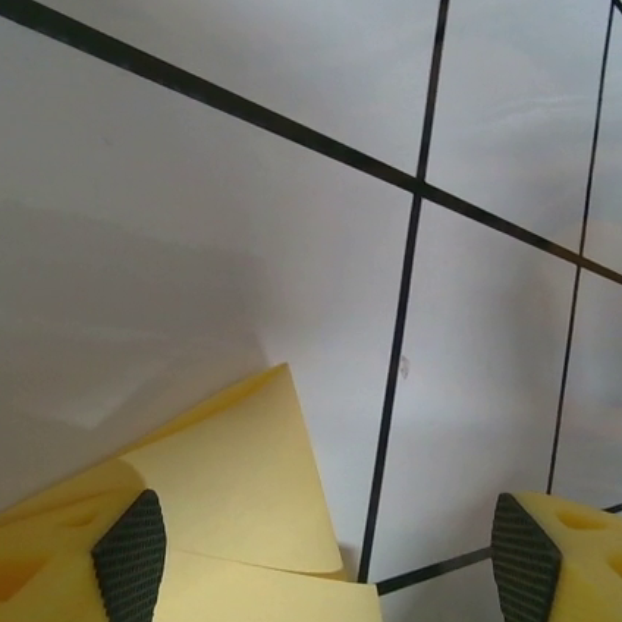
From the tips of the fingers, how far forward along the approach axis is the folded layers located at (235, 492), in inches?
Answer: 0.5
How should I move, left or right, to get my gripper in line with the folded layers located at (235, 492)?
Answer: left
